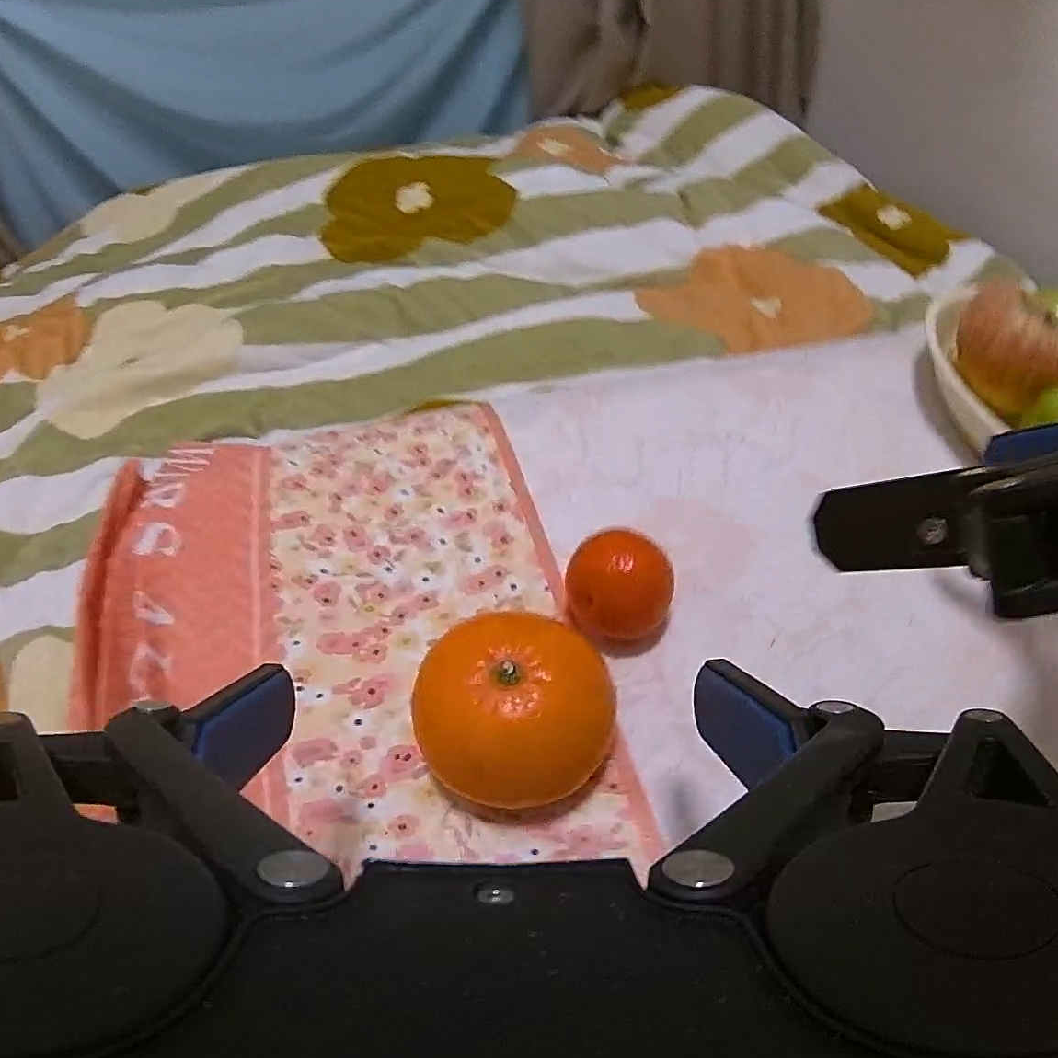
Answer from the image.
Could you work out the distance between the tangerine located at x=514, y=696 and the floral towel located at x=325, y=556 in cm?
Approximately 12.1 cm.
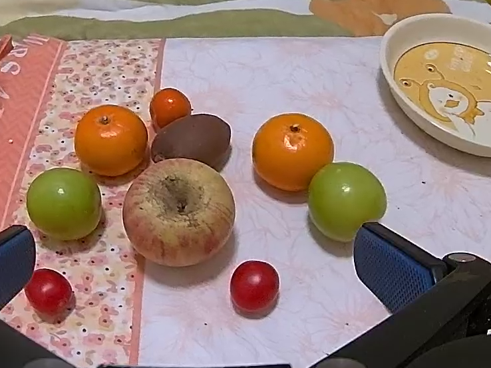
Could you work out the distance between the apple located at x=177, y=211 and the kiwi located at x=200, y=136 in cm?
Approximately 8.9 cm.
